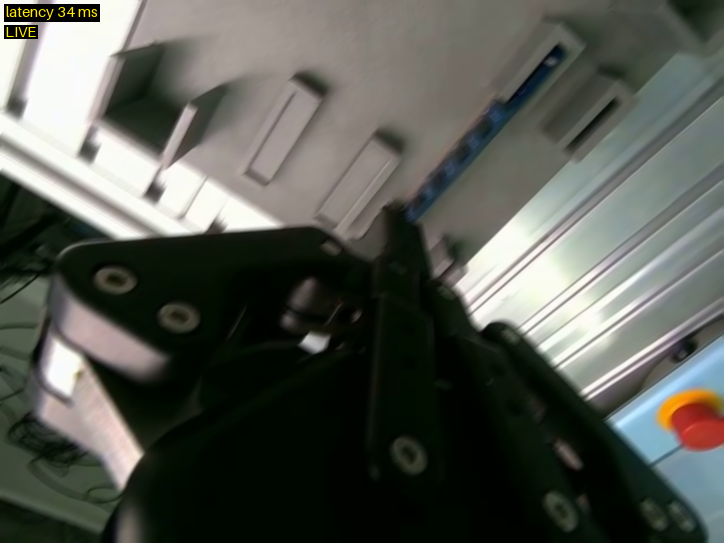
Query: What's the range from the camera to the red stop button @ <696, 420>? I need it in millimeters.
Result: 263
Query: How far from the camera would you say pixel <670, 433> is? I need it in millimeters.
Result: 293
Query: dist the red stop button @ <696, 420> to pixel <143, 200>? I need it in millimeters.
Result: 352
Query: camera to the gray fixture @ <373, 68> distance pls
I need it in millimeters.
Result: 211
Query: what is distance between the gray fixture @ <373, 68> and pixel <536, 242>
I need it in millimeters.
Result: 136
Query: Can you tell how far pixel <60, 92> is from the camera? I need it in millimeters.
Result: 229
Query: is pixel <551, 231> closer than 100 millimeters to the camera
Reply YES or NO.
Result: NO
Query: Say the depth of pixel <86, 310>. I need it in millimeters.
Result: 69
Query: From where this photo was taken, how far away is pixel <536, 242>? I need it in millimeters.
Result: 263
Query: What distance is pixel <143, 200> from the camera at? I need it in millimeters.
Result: 261
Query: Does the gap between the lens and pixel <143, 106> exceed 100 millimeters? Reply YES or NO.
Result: YES
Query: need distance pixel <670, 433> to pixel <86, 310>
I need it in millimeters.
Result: 349
